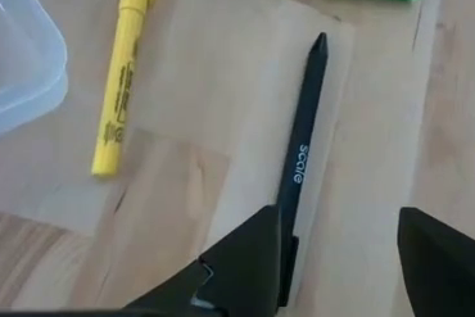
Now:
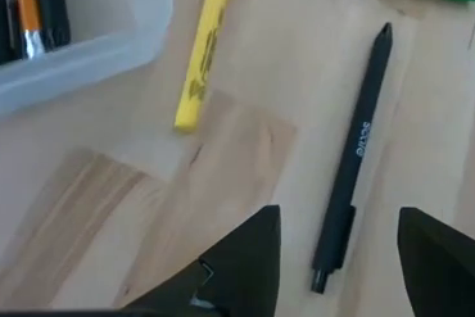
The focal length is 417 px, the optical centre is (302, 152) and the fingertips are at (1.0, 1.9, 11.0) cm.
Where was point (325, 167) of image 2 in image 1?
[262, 198]
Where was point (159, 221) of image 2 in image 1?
[85, 276]
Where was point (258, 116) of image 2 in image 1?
[186, 150]
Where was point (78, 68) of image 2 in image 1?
out of view
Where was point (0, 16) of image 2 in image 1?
out of view
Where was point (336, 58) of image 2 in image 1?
[269, 77]
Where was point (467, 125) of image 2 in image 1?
[415, 132]
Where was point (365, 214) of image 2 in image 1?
[309, 244]
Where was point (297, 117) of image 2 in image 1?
[229, 146]
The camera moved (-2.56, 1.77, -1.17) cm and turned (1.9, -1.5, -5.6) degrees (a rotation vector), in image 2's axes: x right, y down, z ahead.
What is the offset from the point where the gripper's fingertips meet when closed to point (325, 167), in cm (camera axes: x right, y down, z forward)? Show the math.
In image 1: (262, 198)
Lens distortion: small
With the camera's turn undone = (262, 198) rotated by (-1.9, 1.5, 5.6) degrees = (268, 208)
Shift in x = 268 - 325 = -57 px
Pixels from centre = 268 - 302 = -34 px
Depth = (focal length * move right - pixels from centre * move ahead) / shift = (417 * (-2.56) - (-34) * (-1.17)) / (-57) = (-1067.52 - 39.78) / (-57) = -1107.3 / (-57) = 19.4 cm
Right of the camera = (x - centre x) * depth / focal length = (325 - 302) * 19.4 / 417 = 1.1 cm
Down from the camera = (y - centre y) * depth / focal length = (167 - 152) * 19.4 / 417 = 0.7 cm
Offset = (right, down, depth) - fingertips = (1.1, 0.7, 19.4) - (1.0, 1.9, 11.0) = (0.1, -1.2, 8.4) cm
Between the fingers? no
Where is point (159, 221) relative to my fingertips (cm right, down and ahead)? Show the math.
In image 1: (85, 276)
Lens distortion: small
With the camera's turn undone = (85, 276) rotated by (-1.9, 1.5, 5.6) degrees = (85, 268)
Shift in x = 85 - 159 = -74 px
Pixels from centre = 85 - 302 = -217 px
Depth = (focal length * move right - pixels from centre * move ahead) / shift = (417 * (-2.56) - (-217) * (-1.17)) / (-74) = (-1067.52 - 253.89) / (-74) = -1321.41 / (-74) = 17.9 cm
Right of the camera = (x - centre x) * depth / focal length = (159 - 302) * 17.9 / 417 = -6.1 cm
Down from the camera = (y - centre y) * depth / focal length = (221 - 152) * 17.9 / 417 = 3.0 cm
Offset = (right, down, depth) - fingertips = (-6.1, 3.0, 17.9) - (1.0, 1.9, 11.0) = (-7.1, 1.1, 6.9) cm
Between the fingers? no
